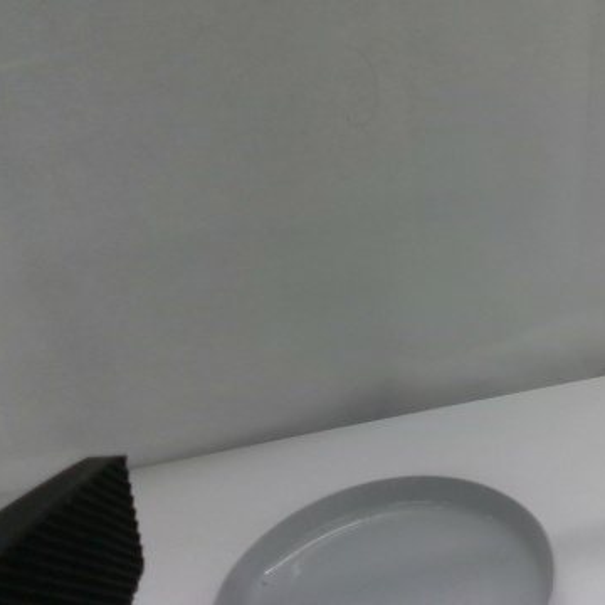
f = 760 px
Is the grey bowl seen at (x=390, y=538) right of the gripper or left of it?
left
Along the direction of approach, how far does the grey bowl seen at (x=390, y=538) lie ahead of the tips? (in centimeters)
29.2 cm
